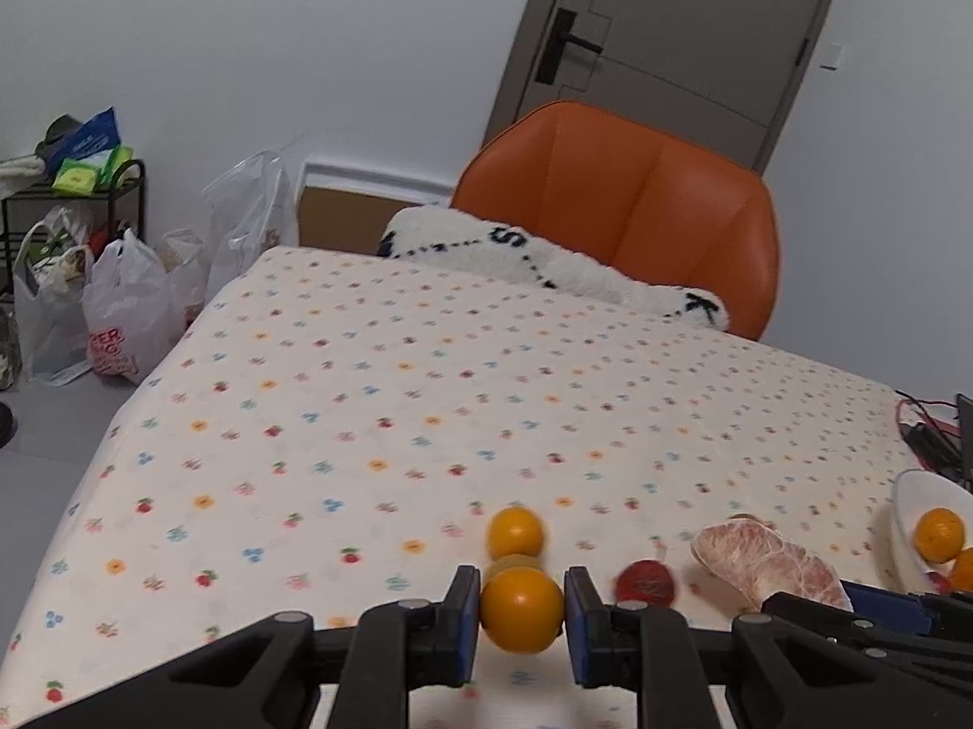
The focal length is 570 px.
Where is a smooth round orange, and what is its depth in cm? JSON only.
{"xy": [521, 602], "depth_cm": 13.6}
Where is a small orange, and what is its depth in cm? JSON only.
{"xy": [516, 530], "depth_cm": 21.8}
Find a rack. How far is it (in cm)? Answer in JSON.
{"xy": [120, 184], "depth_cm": 113.6}
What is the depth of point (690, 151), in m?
0.753
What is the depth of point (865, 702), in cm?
6.0
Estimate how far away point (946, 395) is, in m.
0.942
